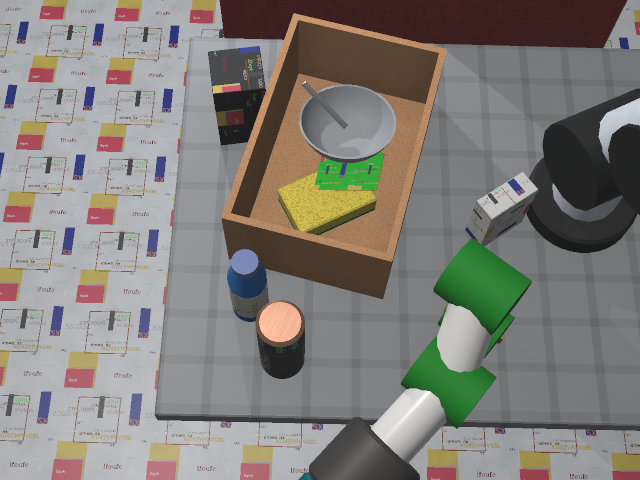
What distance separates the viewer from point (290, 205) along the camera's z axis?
1130mm

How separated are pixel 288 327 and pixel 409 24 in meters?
1.017

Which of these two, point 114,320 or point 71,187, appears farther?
point 71,187

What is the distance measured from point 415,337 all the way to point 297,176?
10.36 inches

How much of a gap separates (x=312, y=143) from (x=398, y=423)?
0.495 metres

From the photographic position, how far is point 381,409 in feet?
3.473

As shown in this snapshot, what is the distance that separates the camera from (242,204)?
1.084 meters

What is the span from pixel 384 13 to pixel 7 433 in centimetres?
113.4

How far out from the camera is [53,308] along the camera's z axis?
1938mm

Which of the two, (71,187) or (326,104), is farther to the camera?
(71,187)

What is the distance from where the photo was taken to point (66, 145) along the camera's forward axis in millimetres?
2104

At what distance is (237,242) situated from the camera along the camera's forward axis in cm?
107.7

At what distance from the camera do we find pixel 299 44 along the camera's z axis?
3.891 feet

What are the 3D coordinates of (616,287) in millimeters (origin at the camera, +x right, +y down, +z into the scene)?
(372, 60, 1128)

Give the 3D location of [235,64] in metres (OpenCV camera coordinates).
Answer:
(-0.104, -0.216, 1.106)

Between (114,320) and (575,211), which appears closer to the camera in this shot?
(575,211)

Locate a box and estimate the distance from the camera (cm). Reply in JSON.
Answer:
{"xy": [501, 209], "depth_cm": 106.6}

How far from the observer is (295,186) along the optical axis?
1141mm
